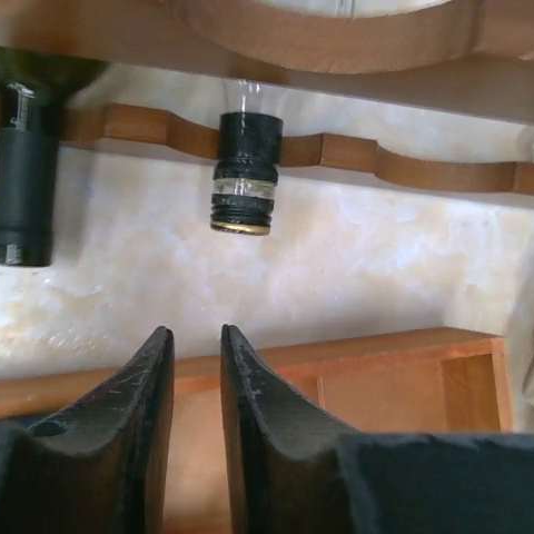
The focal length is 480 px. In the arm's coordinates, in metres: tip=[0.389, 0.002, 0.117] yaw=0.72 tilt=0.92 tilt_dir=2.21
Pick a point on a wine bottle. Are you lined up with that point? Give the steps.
Wine bottle: at (38, 78)
Spot straight below the gripper: (179, 318)
Error right in the picture ≈ -0.063 m
Error up in the picture ≈ 0.104 m
Picture right, in the arm's axes = (cos(yaw), sin(yaw)) = (cos(0.72), sin(0.72)) = (0.752, 0.659)
Picture up, in the arm's axes = (-sin(yaw), cos(yaw)) = (-0.659, 0.752)
Move = error right × picture right + error up × picture up = -0.063 × (0.752, 0.659) + 0.104 × (-0.659, 0.752) = (-0.116, 0.037) m
New position = tip + move = (0.389, 0.002) + (-0.116, 0.037) = (0.273, 0.039) m
Distance to move = √((-0.116)² + 0.037²) = 0.122 m
Lined up (within 0.02 m)? 0.122 ≥ 0.02, so no
